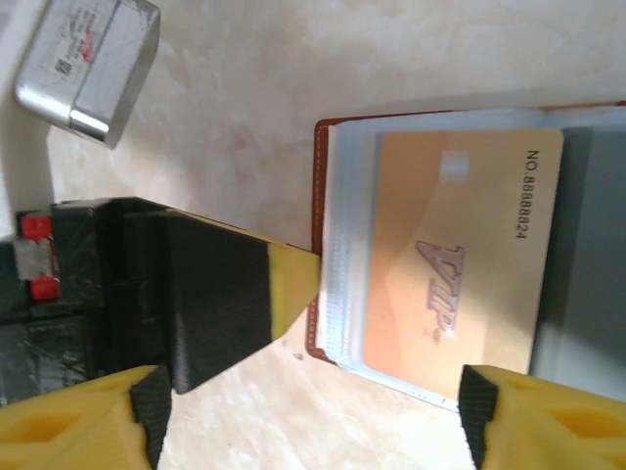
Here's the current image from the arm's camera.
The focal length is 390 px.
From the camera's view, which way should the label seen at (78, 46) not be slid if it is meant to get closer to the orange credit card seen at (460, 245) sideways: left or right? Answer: left
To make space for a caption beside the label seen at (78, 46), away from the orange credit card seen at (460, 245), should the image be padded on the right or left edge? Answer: left
